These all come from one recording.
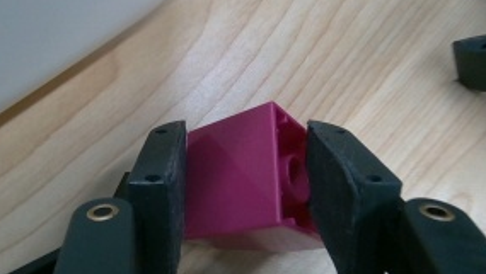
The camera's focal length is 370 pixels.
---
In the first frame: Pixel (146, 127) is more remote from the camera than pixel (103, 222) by 6.2 cm.
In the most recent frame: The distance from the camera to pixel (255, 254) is 11.4 cm.
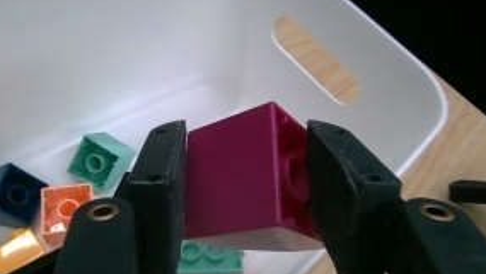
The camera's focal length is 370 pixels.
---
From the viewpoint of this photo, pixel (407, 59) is 22.3 cm away.
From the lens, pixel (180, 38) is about 28.6 cm away.
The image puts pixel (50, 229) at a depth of 22.1 cm.
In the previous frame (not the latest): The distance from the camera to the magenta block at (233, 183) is 7.9 cm.
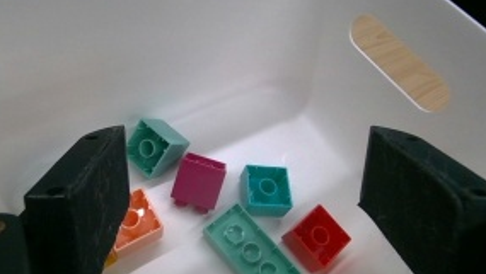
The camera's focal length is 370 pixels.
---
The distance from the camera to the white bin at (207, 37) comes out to 25.3 cm.
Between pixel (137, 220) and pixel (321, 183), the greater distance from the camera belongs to pixel (321, 183).
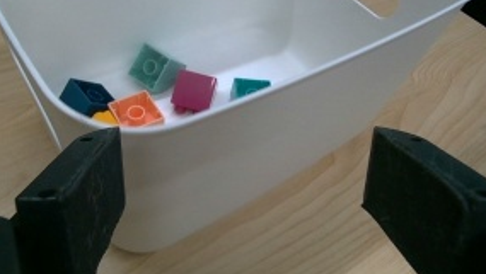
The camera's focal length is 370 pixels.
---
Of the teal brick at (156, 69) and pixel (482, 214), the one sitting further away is the teal brick at (156, 69).
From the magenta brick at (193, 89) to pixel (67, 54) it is 10.2 cm.
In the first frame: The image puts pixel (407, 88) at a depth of 15.7 cm.
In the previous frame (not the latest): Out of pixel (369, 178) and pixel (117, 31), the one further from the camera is pixel (117, 31).
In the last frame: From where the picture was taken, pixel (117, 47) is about 30.3 cm away.
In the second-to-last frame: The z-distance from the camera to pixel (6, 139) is 19.9 cm.
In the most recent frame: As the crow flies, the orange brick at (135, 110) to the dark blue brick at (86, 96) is 3.8 cm.
